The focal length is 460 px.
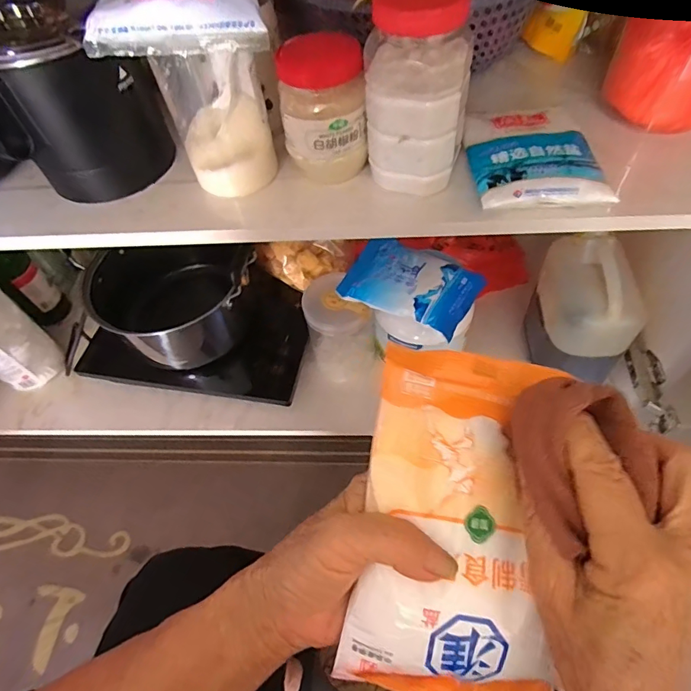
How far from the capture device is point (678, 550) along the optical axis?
0.17 m

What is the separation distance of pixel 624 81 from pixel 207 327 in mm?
591

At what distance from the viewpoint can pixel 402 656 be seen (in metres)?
0.22

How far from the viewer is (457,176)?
0.44m

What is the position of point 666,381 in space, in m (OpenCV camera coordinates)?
(0.388, 0.043, 0.552)

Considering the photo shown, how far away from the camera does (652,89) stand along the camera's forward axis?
42.5 centimetres

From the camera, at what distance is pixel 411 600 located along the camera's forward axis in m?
0.22

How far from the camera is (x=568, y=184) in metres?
0.39

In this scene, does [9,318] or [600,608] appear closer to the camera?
[600,608]

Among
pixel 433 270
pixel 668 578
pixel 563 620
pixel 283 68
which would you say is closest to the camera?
pixel 668 578

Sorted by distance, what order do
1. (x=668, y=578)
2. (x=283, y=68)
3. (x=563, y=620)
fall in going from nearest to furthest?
(x=668, y=578)
(x=563, y=620)
(x=283, y=68)

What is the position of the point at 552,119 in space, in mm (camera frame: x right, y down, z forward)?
(203, -221, 448)

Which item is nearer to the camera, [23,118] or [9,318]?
[23,118]

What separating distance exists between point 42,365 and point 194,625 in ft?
2.22

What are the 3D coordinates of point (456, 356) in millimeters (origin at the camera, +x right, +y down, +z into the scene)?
(59, 6, 243)

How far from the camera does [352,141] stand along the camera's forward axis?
419 mm

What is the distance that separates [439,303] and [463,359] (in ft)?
1.10

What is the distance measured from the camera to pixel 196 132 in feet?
1.48

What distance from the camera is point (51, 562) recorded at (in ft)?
2.31

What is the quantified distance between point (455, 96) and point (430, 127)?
3.0 centimetres

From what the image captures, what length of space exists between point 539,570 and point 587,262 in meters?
0.47

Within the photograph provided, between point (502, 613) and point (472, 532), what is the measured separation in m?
0.04

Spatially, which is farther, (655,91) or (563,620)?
(655,91)
